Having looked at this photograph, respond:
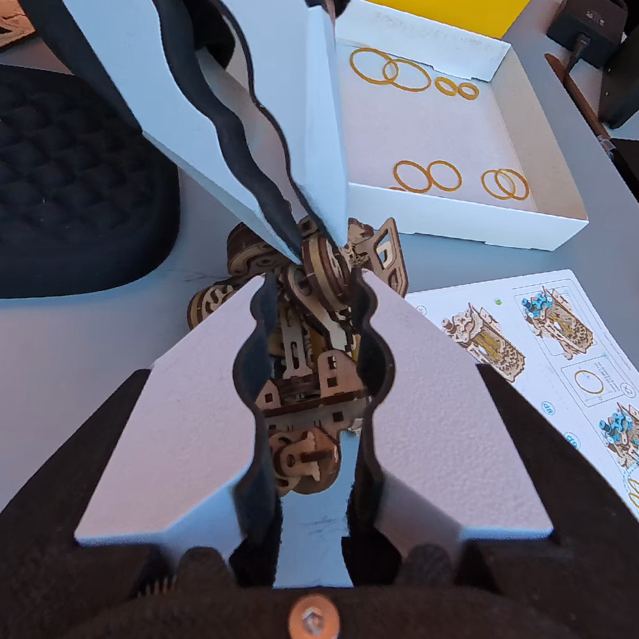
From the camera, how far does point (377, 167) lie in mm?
296

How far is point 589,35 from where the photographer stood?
0.451 metres

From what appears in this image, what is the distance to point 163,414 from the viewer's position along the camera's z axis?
0.273 ft

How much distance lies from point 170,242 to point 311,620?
7.72 inches

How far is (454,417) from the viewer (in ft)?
0.269

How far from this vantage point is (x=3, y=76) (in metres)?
0.216

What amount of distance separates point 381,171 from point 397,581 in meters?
0.273

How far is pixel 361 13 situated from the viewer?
1.091ft

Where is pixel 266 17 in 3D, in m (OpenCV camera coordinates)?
(-0.014, -0.078, 0.113)

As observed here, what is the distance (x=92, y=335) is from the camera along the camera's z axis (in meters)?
0.193

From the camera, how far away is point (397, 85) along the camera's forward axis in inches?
13.59

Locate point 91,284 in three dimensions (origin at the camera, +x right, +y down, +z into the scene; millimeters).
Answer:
(-101, -16, 197)

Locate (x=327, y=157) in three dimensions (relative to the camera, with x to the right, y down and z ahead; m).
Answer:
(0.002, -0.047, 0.127)

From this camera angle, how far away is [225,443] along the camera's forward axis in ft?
0.254
